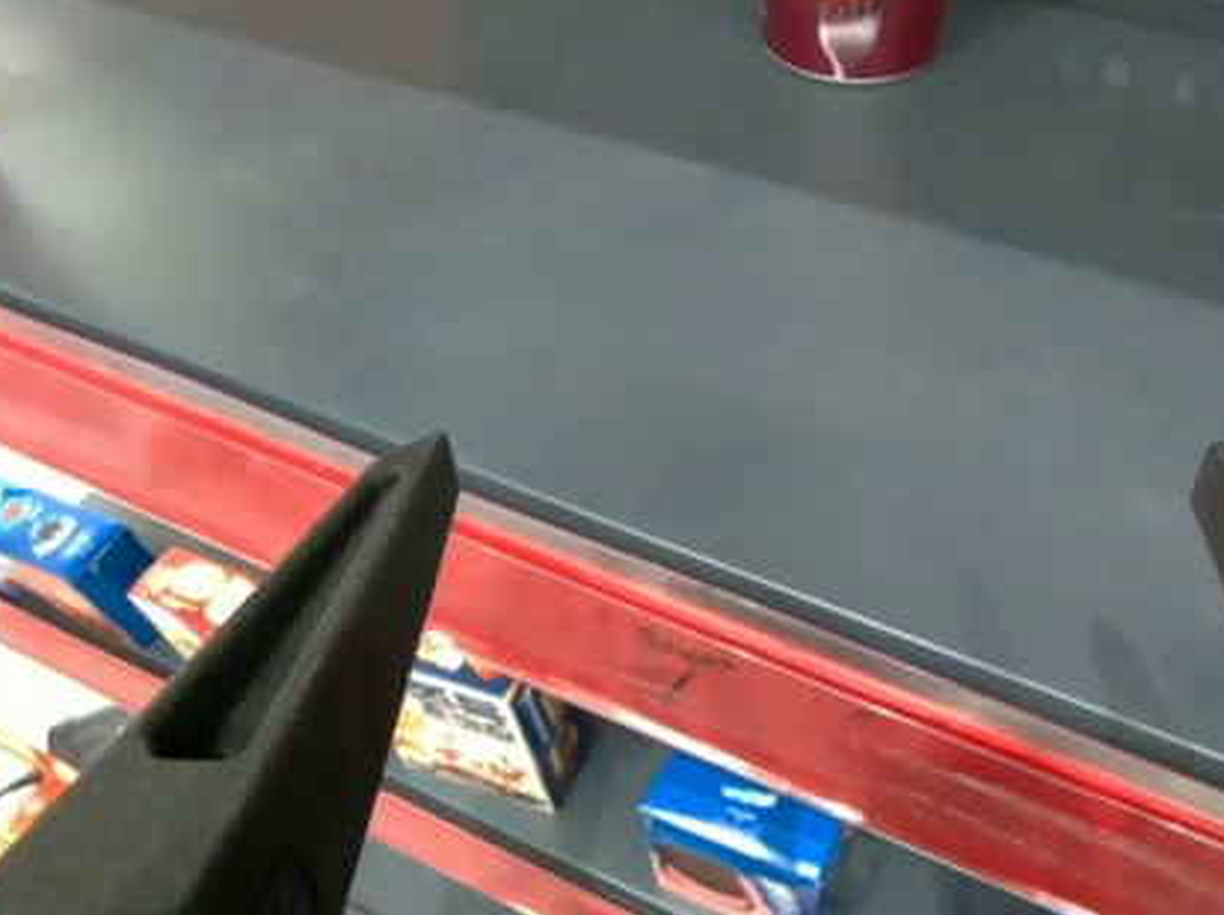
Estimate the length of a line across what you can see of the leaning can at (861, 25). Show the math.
Actual size ≈ 6.4 cm
Edges: (763, 25), (940, 25)
Size in pixels = 940 - 763 = 177 px
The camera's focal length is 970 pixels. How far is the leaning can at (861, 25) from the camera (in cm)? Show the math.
Depth = focal length · actual size / size in pixels = 970 · 6.4 / 177 = 35.1 cm
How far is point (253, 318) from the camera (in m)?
0.277
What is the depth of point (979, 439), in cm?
26.5
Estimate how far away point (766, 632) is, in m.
0.233
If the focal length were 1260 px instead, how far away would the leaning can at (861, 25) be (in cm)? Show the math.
Depth = focal length · actual size / size in pixels = 1260 · 6.4 / 177 = 45.6 cm
